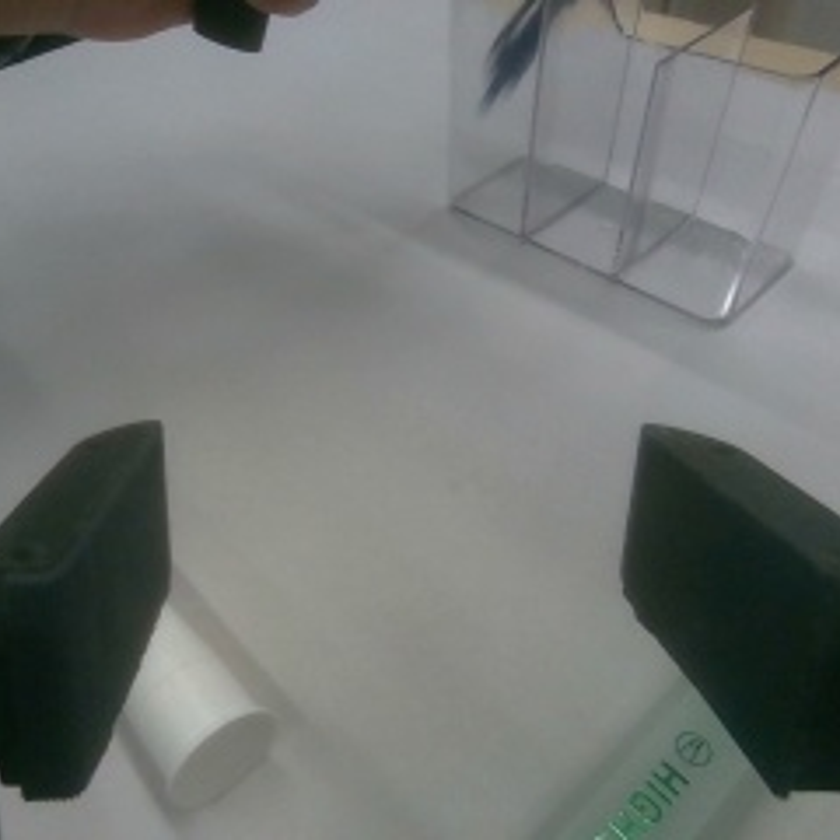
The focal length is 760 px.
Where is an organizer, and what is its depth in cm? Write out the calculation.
Position in the image: (645, 159)
Opposite edges: (453, 161), (831, 161)
Apparent size = 831 - 453 = 378 px
True size: about 13.0 cm
Depth = focal length * true size / apparent size = 760 * 13.0 / 378 = 26.1 cm
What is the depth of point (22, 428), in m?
0.26
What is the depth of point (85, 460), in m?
0.09
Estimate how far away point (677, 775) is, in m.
0.15
